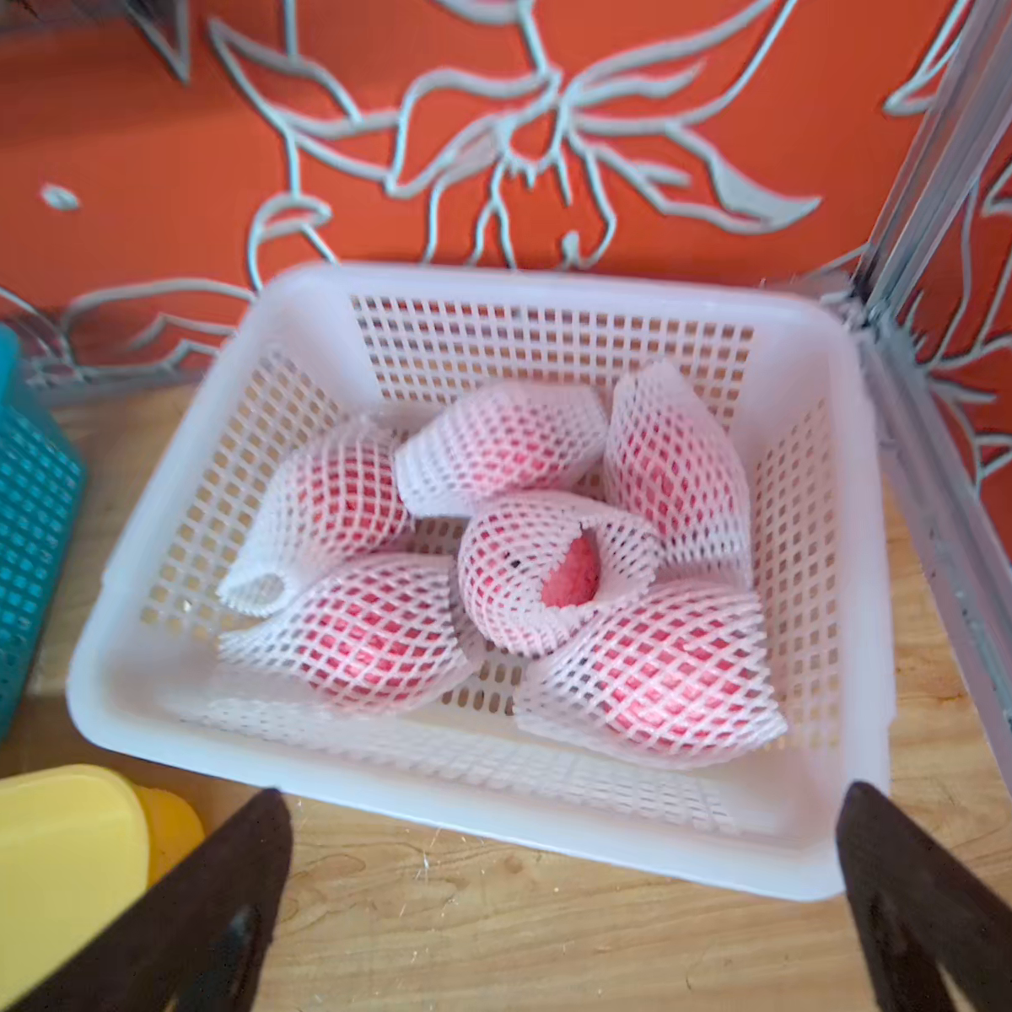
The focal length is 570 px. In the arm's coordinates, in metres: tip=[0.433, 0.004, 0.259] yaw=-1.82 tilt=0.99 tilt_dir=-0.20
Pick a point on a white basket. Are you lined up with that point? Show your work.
White basket: at (546, 282)
Going straight down, the gripper lands at: (598, 835)
Gap right in the image ≈ -0.024 m
Gap up in the image ≈ 0.264 m
Image right, in the arm's axes = (cos(yaw), sin(yaw)) = (cos(-1.82), sin(-1.82)) = (-0.247, -0.969)
Image up, in the arm's axes = (-sin(yaw), cos(yaw)) = (0.969, -0.247)
Move = gap right · image right + gap up · image up = -0.024 · (-0.247, -0.969) + 0.264 · (0.969, -0.247) = (0.262, -0.042) m
Target = tip + move = (0.433, 0.004) + (0.262, -0.042) = (0.695, -0.038) m
Length of the move = √(0.262² + (-0.042)²) = 0.265 m
Lined up (within 0.02 m)? 0.265 ≥ 0.02, so no
